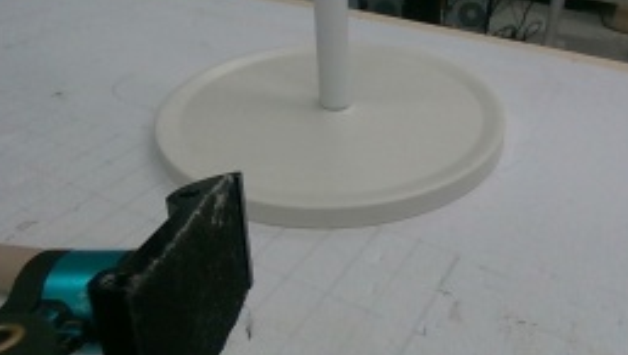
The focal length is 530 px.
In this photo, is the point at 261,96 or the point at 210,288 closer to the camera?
the point at 210,288

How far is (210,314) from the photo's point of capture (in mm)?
87

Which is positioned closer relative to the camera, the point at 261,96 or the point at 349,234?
the point at 349,234

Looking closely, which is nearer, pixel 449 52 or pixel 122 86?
pixel 122 86

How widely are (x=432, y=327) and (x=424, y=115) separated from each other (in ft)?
0.49

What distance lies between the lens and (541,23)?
2.37m

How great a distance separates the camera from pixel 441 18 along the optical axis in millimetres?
1884

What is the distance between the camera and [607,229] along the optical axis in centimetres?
23.7

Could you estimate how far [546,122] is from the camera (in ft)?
1.06

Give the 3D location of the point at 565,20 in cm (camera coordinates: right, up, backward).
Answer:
(128.0, 80.3, -253.9)

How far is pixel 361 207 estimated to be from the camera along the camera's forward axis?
24.5cm

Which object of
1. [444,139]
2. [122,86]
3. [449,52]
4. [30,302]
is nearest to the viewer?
[30,302]

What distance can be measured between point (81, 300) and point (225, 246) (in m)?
0.03

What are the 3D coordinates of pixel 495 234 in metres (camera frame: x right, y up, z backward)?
(0.085, -0.027, -0.240)

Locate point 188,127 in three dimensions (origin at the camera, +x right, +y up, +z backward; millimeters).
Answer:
(-69, 28, -314)

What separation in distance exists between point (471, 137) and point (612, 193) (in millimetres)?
81

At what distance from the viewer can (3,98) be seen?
14.98 inches

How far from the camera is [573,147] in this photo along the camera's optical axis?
0.30 m

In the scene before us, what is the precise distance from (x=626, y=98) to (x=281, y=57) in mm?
252

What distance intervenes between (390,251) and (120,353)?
0.18m

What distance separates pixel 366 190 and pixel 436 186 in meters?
0.04

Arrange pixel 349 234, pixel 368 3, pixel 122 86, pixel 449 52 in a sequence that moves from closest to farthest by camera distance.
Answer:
pixel 349 234, pixel 122 86, pixel 449 52, pixel 368 3

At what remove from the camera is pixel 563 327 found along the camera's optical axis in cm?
19.3
